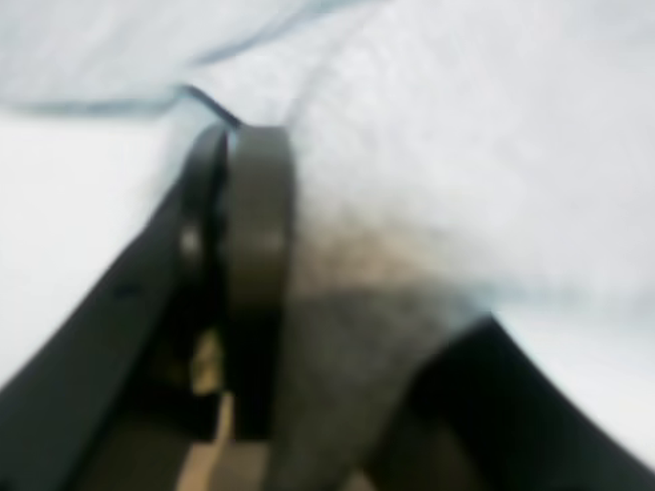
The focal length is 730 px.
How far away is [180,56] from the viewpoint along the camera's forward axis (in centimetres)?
17.6

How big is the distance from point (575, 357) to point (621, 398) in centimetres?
1.3

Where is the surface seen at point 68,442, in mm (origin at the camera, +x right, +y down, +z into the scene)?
(-23, 17, 63)

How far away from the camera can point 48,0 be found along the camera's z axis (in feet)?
0.59

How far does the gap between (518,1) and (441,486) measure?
0.12m

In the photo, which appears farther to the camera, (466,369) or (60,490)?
(466,369)

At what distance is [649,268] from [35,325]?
151 mm

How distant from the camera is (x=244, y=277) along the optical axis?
0.287 ft

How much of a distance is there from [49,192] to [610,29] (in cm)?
13.9

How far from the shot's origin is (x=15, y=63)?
0.18 metres

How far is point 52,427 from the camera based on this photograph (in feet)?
0.21

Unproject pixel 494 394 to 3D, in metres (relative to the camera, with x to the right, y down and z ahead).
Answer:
(0.017, 0.015, 0.076)

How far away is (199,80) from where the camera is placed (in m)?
0.17

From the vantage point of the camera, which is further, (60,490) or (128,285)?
(128,285)

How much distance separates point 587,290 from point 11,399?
0.12 m

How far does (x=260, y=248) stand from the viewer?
0.09 metres

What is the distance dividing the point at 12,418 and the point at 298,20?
0.13 meters

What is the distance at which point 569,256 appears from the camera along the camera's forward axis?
15.7 cm

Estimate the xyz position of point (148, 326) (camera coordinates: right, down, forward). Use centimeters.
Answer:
(-2.0, 0.9, 8.0)

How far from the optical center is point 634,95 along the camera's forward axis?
15.6 cm
